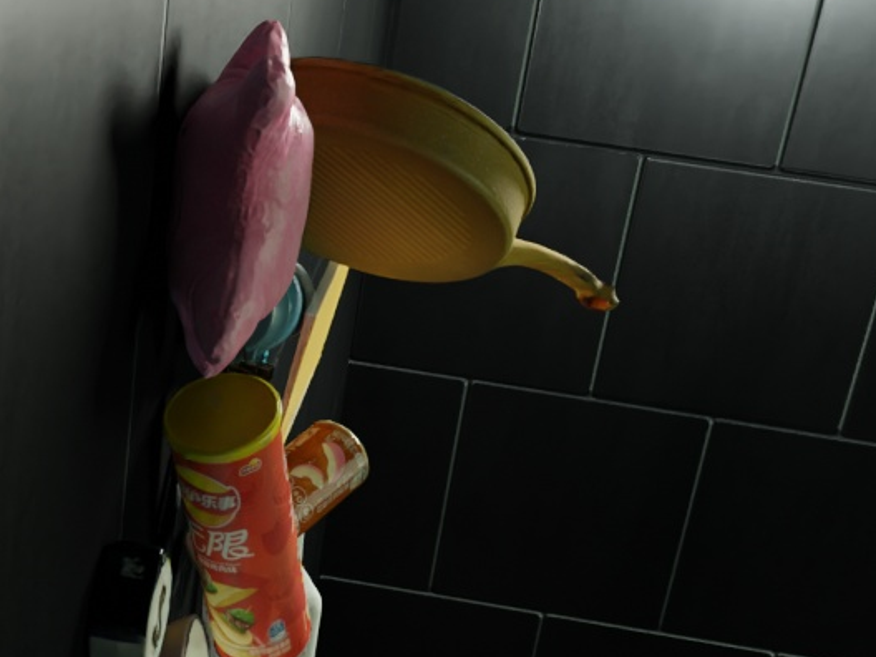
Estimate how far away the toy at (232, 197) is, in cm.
81.3
